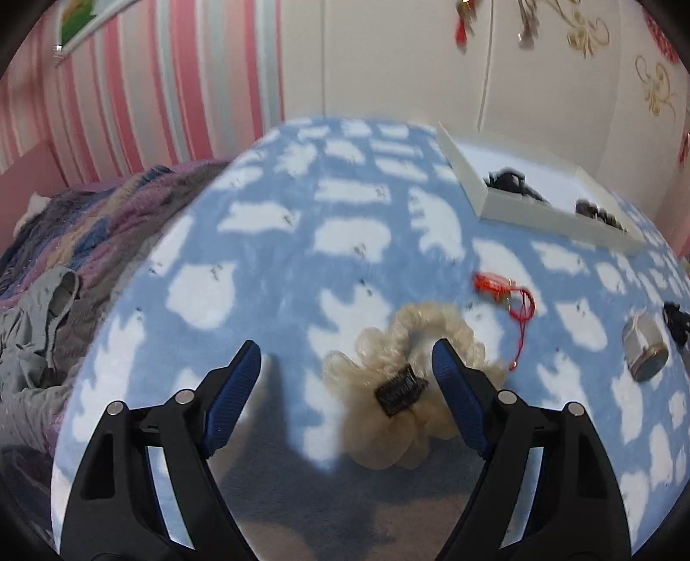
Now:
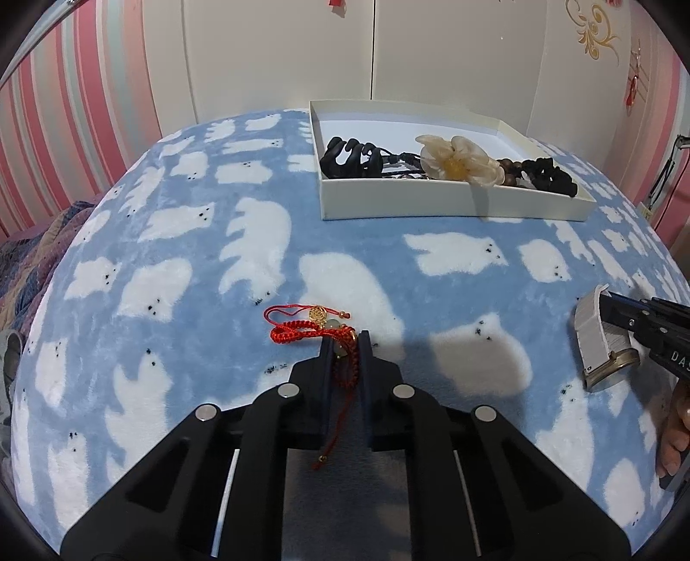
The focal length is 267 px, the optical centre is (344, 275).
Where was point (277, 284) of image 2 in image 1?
[463, 253]
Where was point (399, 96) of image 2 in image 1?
[501, 131]
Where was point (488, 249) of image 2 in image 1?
[578, 261]
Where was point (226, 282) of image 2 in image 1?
[424, 244]
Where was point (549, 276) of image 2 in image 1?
[613, 287]
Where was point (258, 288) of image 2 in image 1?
[450, 253]
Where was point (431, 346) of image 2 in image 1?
[556, 309]
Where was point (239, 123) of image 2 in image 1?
[372, 126]
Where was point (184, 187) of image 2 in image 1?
[347, 166]
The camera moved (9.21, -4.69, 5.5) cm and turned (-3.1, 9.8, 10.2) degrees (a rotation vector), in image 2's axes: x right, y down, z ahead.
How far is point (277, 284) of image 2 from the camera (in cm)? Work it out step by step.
Match in image 1: (463, 253)
Lens distortion: too large to triangulate
Depth ≈ 15.1 cm
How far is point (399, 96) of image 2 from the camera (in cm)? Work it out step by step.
Match in image 1: (501, 131)
Lens distortion: too large to triangulate
Depth ≈ 39.5 cm
